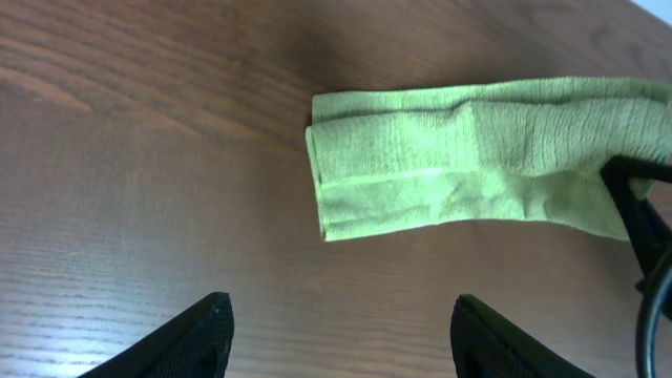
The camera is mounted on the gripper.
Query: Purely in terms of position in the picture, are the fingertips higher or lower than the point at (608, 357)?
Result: Higher.
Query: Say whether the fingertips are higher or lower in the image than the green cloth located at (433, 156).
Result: Lower.
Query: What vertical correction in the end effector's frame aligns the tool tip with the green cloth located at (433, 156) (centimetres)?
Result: Down 3.6 cm.
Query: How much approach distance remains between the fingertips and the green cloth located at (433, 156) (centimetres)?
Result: About 21.6 cm.
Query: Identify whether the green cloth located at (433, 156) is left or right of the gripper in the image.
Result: Right.
